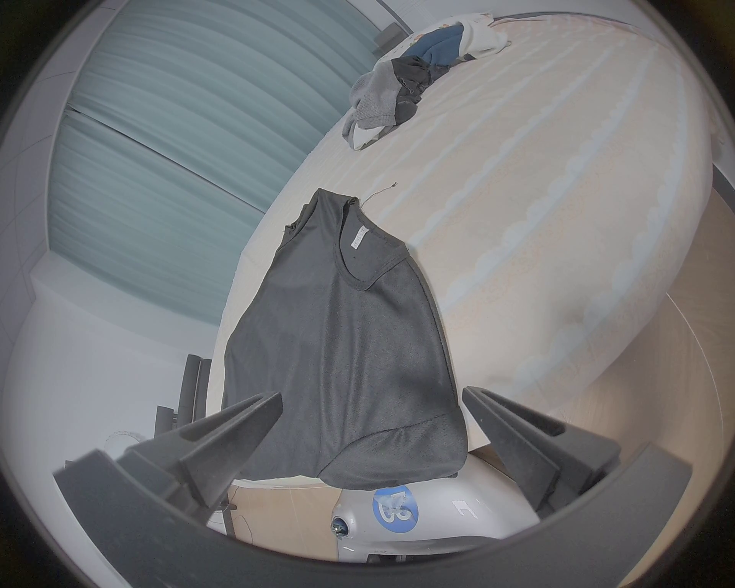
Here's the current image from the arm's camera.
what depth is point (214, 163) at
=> 1.065 meters
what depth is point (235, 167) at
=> 1.151 meters
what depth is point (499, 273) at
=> 0.125 meters
